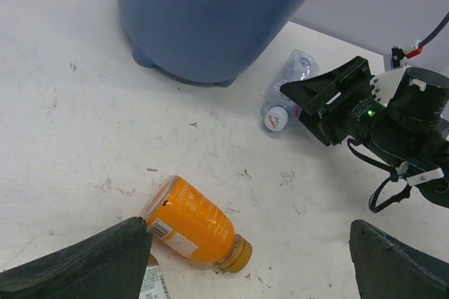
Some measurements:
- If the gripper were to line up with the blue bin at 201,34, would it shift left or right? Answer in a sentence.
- Pretty sure it's left.
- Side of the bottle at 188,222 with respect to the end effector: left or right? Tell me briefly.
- Looks like left.
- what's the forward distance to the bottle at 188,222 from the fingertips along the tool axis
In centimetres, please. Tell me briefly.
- Around 10.0 centimeters forward.
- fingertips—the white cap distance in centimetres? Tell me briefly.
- Around 36.3 centimeters to the white cap.
